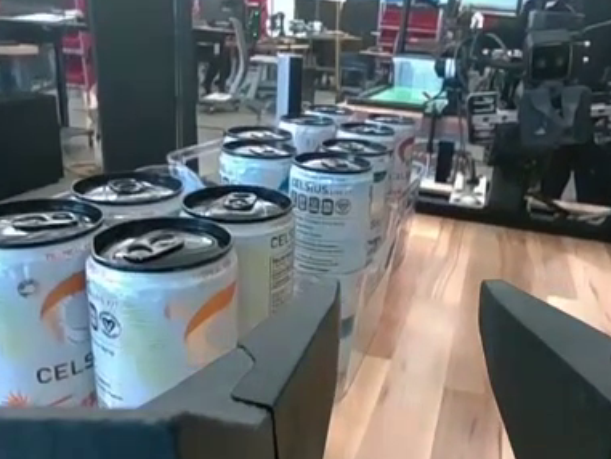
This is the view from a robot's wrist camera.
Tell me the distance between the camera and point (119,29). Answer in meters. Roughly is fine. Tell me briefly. The camera depth at point (119,29) is 2.6m.
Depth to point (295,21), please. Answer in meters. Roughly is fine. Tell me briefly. Point (295,21) sits 4.9m from the camera.
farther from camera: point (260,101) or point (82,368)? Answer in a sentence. Between point (260,101) and point (82,368), the object deeper in the scene is point (260,101).
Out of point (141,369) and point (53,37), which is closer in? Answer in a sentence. Looking at point (141,369) and point (53,37), the camera sits closer to point (141,369).
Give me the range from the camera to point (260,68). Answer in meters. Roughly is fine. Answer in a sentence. Relative to the camera, point (260,68) sits at a depth of 5.2m.
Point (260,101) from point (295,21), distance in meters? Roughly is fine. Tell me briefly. The Euclidean distance from point (260,101) to point (295,21) measures 0.9m.
